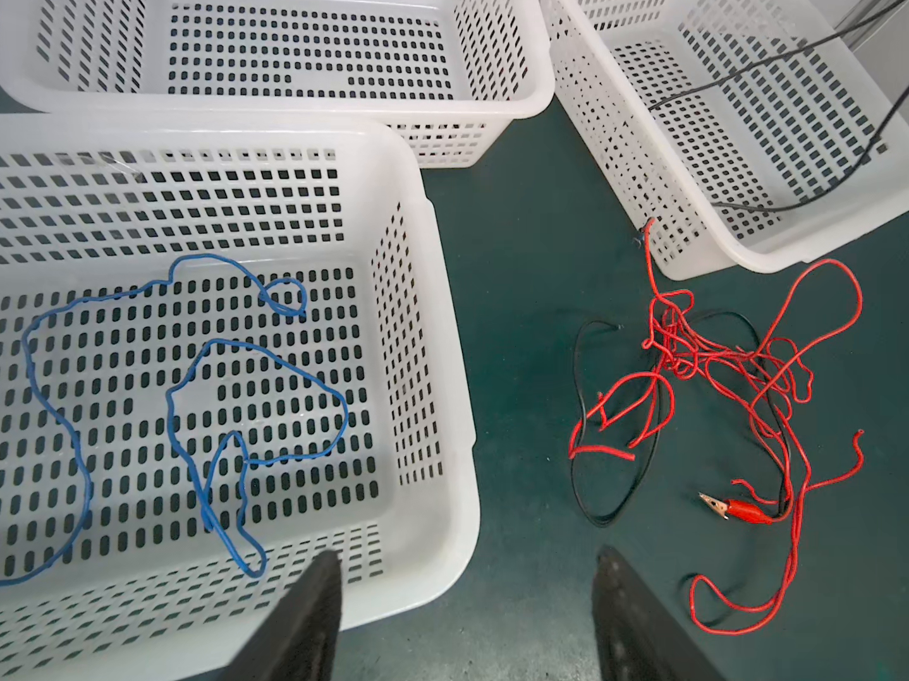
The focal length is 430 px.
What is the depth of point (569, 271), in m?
0.39
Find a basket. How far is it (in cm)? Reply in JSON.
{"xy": [23, 211], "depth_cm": 26.0}
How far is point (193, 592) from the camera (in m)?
0.22
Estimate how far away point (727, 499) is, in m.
0.35
